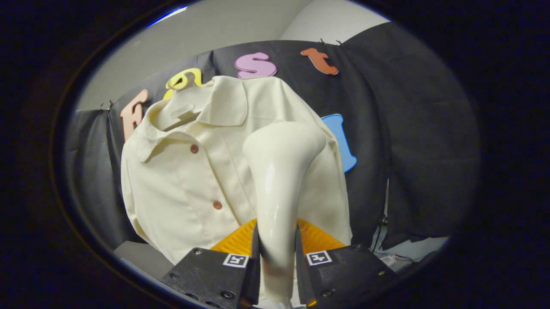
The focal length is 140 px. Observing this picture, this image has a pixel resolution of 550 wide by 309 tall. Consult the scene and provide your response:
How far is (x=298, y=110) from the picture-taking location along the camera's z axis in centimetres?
23.9

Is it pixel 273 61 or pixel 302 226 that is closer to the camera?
pixel 302 226

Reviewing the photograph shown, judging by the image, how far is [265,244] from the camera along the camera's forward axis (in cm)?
9.7

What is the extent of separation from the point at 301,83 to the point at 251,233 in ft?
2.50

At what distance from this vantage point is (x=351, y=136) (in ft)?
2.07

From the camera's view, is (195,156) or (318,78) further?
(318,78)

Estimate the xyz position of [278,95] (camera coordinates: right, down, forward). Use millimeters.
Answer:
(0, -134, 232)

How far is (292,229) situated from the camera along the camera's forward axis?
10.4cm

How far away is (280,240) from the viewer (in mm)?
97

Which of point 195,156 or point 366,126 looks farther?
point 366,126

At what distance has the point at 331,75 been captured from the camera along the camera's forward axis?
0.65 m

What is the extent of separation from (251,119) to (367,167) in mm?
619

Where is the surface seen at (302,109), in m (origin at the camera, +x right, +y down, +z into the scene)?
(0.044, -0.106, 0.239)

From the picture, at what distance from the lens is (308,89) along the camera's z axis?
0.63 metres

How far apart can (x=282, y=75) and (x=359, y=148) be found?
1.908 feet

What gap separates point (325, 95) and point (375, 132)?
344mm

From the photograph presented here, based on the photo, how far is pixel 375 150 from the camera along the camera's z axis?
58.6 centimetres
